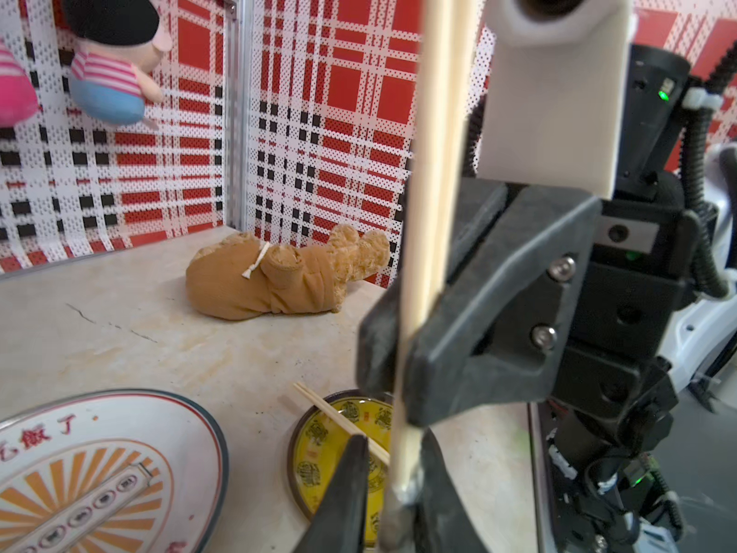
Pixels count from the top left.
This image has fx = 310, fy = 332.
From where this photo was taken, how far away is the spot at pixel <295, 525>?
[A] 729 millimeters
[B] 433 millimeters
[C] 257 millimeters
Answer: C
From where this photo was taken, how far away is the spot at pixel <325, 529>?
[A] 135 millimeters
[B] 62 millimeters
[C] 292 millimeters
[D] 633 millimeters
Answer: B
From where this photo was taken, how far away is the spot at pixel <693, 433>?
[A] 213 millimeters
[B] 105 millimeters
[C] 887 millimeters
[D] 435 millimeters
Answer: D
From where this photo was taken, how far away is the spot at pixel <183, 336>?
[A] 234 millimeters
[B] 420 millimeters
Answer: B
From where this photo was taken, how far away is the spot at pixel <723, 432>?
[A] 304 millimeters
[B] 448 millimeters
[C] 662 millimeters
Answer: B
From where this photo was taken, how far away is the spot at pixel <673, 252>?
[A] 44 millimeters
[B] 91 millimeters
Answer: B
